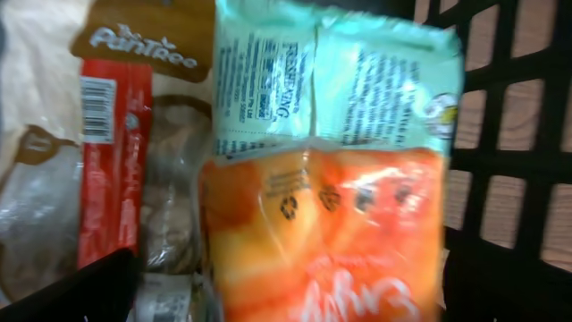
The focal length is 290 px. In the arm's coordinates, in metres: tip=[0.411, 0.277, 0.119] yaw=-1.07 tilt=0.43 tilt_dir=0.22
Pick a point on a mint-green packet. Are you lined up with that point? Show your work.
Mint-green packet: at (340, 81)
Spot straight below the gripper: (284, 264)
Offset right in the picture ≈ 0.012 m
Offset up in the picture ≈ 0.056 m
Picture right, in the arm's axes = (cos(yaw), sin(yaw)) = (cos(-1.07), sin(-1.07)) = (0.480, -0.877)
Picture up, in the arm's axes = (-sin(yaw), cos(yaw)) = (0.877, 0.480)
Move = offset right * picture right + offset up * picture up = 0.012 * (0.480, -0.877) + 0.056 * (0.877, 0.480) = (0.055, 0.016) m
New position = tip + move = (0.411, 0.277) + (0.055, 0.016) = (0.466, 0.293) m
Length of the move = sqrt(0.055^2 + 0.016^2) = 0.057 m
Lined up (within 0.02 m)? 0.057 >= 0.02, so no
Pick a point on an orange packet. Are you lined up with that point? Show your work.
Orange packet: at (331, 233)
Spot straight below the gripper: (284, 264)
Offset right in the picture ≈ 0.006 m
Offset up in the picture ≈ 0.018 m
Picture right, in the arm's axes = (cos(yaw), sin(yaw)) = (cos(-1.07), sin(-1.07)) = (0.480, -0.877)
Picture up, in the arm's axes = (-sin(yaw), cos(yaw)) = (0.877, 0.480)
Move = offset right * picture right + offset up * picture up = 0.006 * (0.480, -0.877) + 0.018 * (0.877, 0.480) = (0.019, 0.003) m
New position = tip + move = (0.411, 0.277) + (0.019, 0.003) = (0.430, 0.280) m
Length of the move = sqrt(0.019^2 + 0.003^2) = 0.019 m
Lined up (within 0.02 m)? 0.019 < 0.02, so yes
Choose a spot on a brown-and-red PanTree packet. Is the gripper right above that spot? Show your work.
Brown-and-red PanTree packet: at (117, 134)
Spot straight below the gripper: (284, 264)
Offset right in the picture ≈ -0.078 m
Offset up in the picture ≈ 0.044 m
Picture right, in the arm's axes = (cos(yaw), sin(yaw)) = (cos(-1.07), sin(-1.07)) = (0.480, -0.877)
Picture up, in the arm's axes = (-sin(yaw), cos(yaw)) = (0.877, 0.480)
Move = offset right * picture right + offset up * picture up = -0.078 * (0.480, -0.877) + 0.044 * (0.877, 0.480) = (0.001, 0.090) m
New position = tip + move = (0.411, 0.277) + (0.001, 0.090) = (0.412, 0.367) m
Length of the move = sqrt(0.001^2 + 0.090^2) = 0.090 m
Lined up (within 0.02 m)? 0.090 >= 0.02, so no
